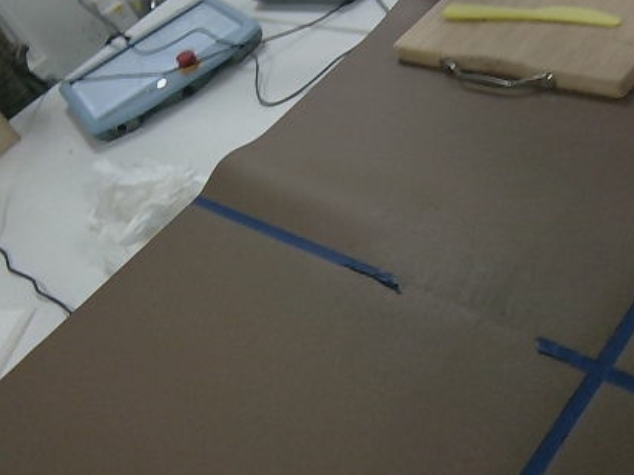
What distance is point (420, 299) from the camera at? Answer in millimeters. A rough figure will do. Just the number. 488
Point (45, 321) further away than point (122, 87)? no
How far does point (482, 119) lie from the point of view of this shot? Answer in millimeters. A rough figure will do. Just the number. 598
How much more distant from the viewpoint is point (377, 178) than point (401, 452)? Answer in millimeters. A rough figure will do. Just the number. 181
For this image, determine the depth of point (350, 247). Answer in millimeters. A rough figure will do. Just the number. 549
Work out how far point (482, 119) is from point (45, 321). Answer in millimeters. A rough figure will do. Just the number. 517
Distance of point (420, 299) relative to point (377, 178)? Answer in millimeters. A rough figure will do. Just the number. 142
